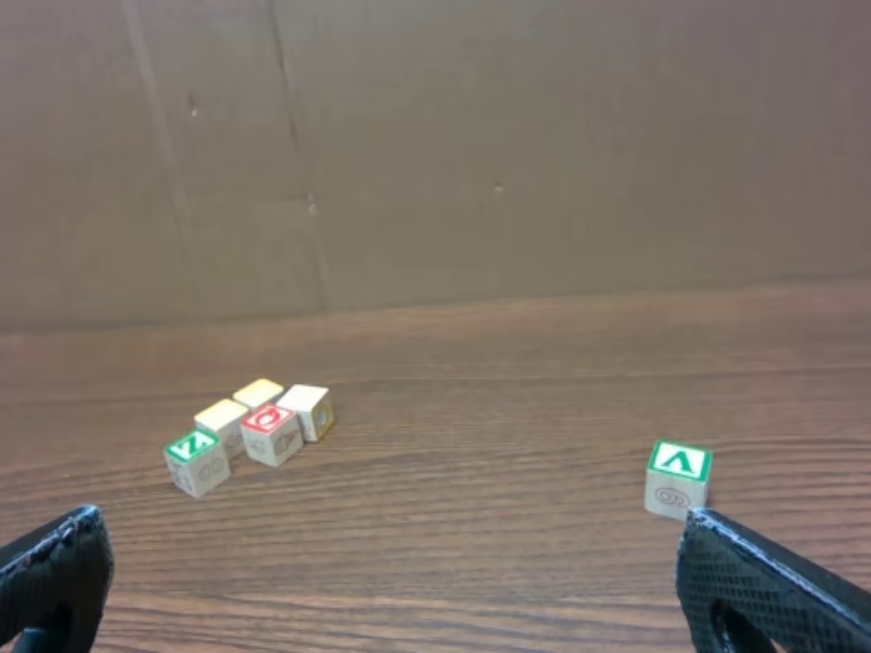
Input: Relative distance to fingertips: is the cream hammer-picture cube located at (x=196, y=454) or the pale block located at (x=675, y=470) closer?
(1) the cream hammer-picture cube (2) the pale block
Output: (2)
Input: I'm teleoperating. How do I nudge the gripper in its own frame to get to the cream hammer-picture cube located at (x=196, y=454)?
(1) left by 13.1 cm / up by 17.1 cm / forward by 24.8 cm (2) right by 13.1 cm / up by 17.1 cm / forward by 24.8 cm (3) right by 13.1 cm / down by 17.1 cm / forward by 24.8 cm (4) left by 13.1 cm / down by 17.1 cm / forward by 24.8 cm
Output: (4)
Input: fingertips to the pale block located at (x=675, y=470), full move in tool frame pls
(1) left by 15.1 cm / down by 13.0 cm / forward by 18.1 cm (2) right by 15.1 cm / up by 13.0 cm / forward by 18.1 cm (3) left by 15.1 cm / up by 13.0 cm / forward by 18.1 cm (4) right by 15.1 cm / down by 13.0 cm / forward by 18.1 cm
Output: (4)
